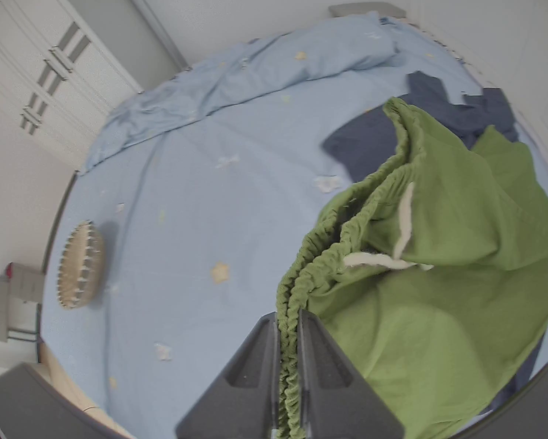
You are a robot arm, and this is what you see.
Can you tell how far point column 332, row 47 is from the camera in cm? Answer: 39.3 cm
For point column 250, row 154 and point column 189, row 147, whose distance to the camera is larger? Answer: Point column 189, row 147
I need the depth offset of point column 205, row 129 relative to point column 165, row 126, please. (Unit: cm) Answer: -7.7 cm
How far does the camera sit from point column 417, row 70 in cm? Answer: 34.9 cm
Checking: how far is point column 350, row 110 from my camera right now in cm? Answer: 35.9 cm
